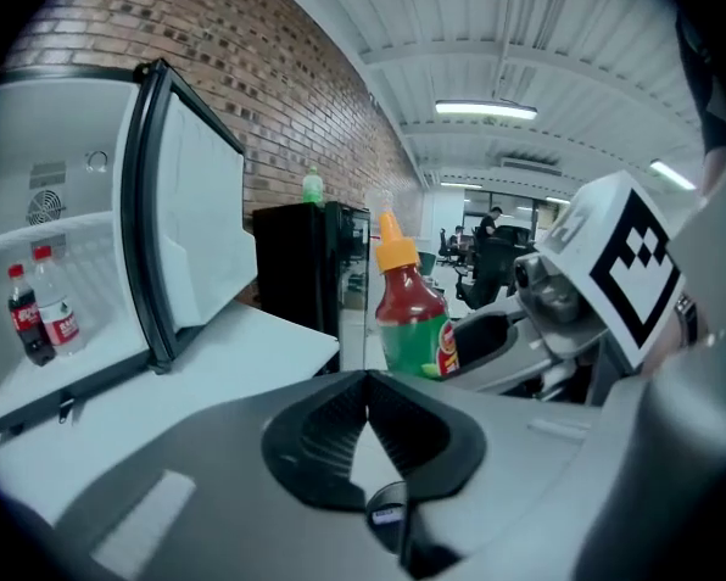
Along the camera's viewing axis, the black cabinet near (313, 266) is 62.4 cm out.
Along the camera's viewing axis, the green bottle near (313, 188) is 77.4 cm out.
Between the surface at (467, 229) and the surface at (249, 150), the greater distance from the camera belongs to the surface at (467, 229).
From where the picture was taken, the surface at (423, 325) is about 11.7 cm away.
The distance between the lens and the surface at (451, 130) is 224.5 cm.
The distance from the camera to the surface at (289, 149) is 76.6 cm.
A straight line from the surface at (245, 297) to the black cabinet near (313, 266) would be 41.2 cm long.
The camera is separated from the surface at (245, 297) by 76.3 cm.
